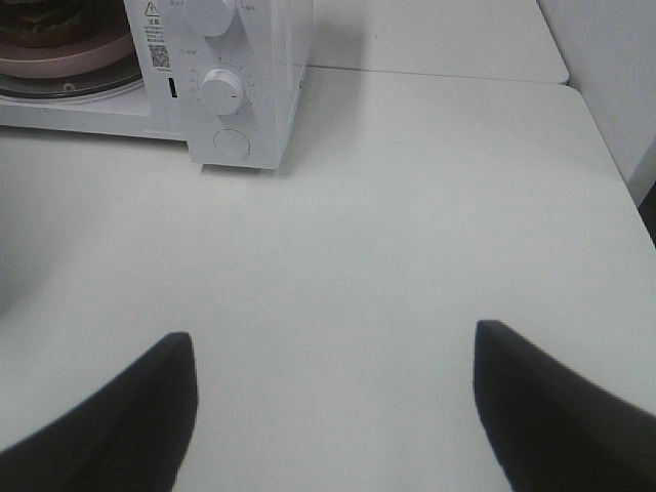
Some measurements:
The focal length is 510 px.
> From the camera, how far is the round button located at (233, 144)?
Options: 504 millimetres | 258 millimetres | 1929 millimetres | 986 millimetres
504 millimetres
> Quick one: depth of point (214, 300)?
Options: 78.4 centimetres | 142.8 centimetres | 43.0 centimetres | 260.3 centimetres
43.0 centimetres
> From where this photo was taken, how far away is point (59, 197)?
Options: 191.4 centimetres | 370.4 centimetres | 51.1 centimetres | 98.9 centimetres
51.1 centimetres
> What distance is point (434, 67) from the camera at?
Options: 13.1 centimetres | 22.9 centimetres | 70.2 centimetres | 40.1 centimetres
70.2 centimetres
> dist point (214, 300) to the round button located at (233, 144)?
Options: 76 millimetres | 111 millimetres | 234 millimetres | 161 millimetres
161 millimetres
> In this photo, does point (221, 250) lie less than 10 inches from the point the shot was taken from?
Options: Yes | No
No
